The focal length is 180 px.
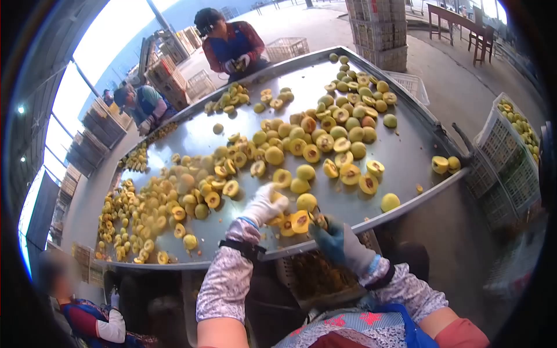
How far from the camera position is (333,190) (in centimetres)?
53.8

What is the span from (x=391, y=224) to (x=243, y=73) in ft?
4.203

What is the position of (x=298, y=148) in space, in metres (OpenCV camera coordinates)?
(0.058, -0.065, 0.611)

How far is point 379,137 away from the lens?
1.833 feet

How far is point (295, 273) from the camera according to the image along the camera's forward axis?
634mm

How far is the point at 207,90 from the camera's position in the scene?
156.0 cm

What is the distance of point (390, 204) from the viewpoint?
0.414m

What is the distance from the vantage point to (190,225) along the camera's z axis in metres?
0.624

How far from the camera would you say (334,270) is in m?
0.550

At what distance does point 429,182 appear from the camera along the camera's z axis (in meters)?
0.423

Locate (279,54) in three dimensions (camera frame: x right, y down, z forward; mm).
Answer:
(-19, -1250, 1690)

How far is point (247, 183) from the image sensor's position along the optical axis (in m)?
0.651

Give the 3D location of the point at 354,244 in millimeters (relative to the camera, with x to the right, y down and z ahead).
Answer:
(139, 147, 294)

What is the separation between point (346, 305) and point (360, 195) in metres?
0.342
